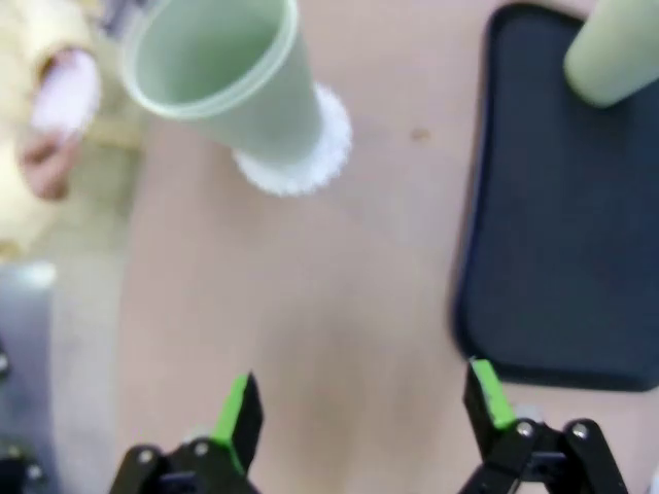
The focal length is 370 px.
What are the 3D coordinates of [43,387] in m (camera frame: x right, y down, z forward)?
(-1.323, 0.620, 1.290)

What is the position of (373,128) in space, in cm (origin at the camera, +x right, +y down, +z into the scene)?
(3.4, -9.9, 28.5)

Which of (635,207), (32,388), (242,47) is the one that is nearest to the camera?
(242,47)

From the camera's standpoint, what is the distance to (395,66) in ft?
0.931

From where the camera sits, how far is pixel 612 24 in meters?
0.166

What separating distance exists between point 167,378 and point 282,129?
243mm

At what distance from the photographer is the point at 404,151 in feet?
0.924

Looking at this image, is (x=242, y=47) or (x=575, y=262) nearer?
(x=242, y=47)

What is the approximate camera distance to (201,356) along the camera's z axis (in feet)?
0.983

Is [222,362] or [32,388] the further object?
[32,388]

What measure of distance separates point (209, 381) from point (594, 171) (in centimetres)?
37.8

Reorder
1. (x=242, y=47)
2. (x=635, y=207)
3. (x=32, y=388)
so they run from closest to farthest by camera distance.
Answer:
1. (x=242, y=47)
2. (x=635, y=207)
3. (x=32, y=388)

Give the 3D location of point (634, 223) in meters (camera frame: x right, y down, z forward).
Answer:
(0.270, -0.026, 0.254)

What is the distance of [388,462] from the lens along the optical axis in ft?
0.920

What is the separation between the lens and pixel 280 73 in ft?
0.466

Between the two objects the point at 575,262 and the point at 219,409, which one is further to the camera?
the point at 219,409

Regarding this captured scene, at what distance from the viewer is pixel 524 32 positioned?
268 millimetres

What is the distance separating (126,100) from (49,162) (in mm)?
192

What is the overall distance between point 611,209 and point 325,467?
1.091 feet

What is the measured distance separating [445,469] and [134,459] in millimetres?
281

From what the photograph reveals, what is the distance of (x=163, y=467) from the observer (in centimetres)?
7.9

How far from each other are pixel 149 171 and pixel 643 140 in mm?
463

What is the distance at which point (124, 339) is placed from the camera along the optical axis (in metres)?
0.311
